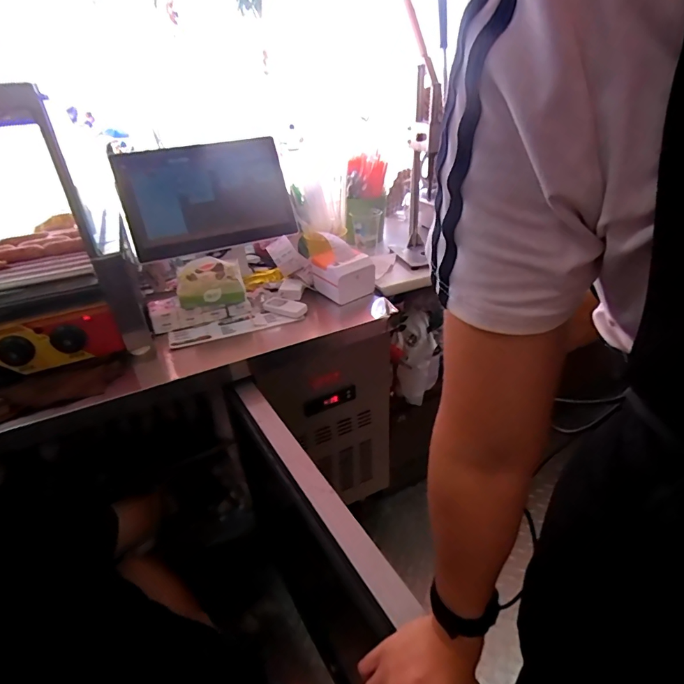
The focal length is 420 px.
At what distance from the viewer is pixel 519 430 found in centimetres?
29.2

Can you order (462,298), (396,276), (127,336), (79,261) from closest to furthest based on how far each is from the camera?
(462,298) → (79,261) → (127,336) → (396,276)

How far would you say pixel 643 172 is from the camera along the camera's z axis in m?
0.164

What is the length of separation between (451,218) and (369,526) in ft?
4.335

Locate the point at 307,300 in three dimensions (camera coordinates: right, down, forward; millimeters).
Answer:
(-84, -101, 1017)

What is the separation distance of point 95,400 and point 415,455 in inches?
37.21

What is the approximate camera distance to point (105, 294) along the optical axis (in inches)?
30.94

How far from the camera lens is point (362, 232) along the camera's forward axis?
1196 mm

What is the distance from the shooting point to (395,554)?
1.309m

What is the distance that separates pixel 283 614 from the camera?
1.130m

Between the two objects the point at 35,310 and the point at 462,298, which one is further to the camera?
the point at 35,310

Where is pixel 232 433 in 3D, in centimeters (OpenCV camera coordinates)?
(-27.5, 23.1, 105.1)

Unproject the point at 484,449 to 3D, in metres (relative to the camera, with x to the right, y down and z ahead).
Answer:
(0.101, 0.076, 0.296)

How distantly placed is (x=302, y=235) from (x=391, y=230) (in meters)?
0.450

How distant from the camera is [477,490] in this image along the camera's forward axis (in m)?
0.319

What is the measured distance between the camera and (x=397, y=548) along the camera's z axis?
132.5 centimetres

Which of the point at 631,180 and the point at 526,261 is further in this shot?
the point at 526,261

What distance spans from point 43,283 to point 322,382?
58.5cm

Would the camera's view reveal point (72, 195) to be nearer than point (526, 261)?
No

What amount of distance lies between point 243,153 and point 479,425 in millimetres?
947

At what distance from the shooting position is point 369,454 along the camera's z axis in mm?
1171

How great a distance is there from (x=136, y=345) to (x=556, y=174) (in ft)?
3.202

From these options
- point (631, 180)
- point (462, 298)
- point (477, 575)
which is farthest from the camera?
point (477, 575)
